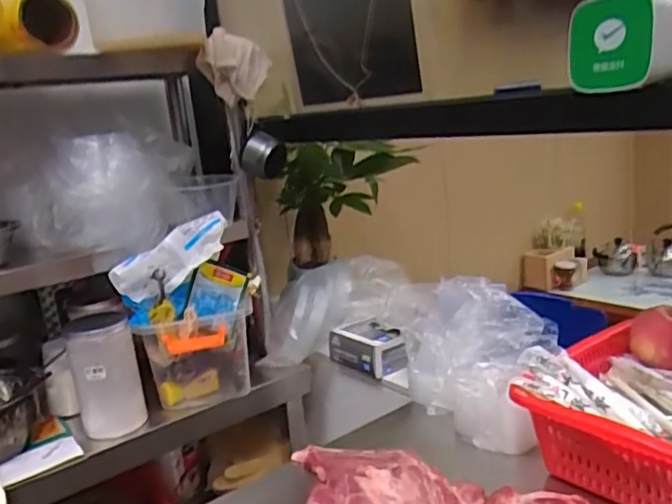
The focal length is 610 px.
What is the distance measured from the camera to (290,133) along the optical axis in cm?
115.6

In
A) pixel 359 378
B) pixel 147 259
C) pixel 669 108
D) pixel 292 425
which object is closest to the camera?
pixel 669 108

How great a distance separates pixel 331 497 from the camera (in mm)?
649

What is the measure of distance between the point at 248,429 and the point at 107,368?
0.457 meters

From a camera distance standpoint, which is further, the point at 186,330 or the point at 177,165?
the point at 177,165

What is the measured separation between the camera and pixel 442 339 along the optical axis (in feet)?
3.139

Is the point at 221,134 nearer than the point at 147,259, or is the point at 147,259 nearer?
the point at 147,259

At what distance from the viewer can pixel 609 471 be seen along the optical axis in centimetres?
67.5

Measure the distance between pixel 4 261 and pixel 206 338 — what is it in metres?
0.354

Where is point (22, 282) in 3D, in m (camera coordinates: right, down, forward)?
(-0.506, 0.049, 0.991)

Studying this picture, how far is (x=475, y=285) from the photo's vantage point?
987mm

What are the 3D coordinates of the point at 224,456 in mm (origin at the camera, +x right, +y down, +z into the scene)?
(-249, 457, 1371)

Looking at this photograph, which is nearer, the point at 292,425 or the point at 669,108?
the point at 669,108

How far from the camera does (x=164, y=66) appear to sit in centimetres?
108.2

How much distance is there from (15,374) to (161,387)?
9.35 inches

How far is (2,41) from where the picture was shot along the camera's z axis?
922 millimetres

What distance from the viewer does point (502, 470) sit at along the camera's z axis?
81.4cm

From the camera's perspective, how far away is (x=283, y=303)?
4.213ft

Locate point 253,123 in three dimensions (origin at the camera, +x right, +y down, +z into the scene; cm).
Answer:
(-16.7, -25.9, 123.9)

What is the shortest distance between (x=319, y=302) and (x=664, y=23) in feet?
2.605

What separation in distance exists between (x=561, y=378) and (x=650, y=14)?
0.405 metres

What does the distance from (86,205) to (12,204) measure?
17.0cm

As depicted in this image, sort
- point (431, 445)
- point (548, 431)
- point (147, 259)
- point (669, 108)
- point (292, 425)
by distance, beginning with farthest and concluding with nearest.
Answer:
point (292, 425) → point (147, 259) → point (431, 445) → point (548, 431) → point (669, 108)
